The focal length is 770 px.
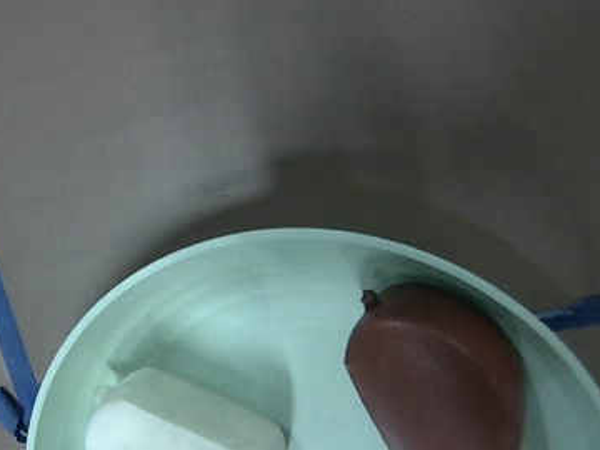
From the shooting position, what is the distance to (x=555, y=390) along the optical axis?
23.7cm

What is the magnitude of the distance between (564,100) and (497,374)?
0.273ft

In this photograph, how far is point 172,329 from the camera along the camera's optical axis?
26.1 cm

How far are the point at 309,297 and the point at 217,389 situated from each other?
0.160 ft

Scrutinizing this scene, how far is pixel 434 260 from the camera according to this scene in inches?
8.75

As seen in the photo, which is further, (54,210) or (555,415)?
(54,210)

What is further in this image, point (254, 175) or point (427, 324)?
point (254, 175)

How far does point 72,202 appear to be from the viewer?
26.3cm

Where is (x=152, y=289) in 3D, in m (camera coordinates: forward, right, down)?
(0.247, -0.048, 0.021)

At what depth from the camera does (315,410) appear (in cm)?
26.5

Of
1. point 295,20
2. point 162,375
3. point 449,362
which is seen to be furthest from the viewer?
point 162,375

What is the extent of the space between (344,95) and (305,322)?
0.075m

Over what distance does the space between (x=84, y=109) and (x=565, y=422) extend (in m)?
0.183

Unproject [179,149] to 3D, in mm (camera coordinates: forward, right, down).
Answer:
(254, -40, -25)

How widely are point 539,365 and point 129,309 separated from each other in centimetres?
12.9

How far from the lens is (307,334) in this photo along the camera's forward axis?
0.259 m

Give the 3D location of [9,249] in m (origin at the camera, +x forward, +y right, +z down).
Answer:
(0.271, -0.104, 0.009)

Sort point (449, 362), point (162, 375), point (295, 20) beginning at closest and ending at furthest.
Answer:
point (449, 362)
point (295, 20)
point (162, 375)

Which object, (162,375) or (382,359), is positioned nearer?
(382,359)

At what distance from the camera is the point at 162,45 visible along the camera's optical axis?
0.246m

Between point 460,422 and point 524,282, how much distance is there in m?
0.056

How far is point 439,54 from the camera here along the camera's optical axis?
0.776ft

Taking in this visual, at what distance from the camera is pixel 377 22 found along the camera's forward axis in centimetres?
23.6
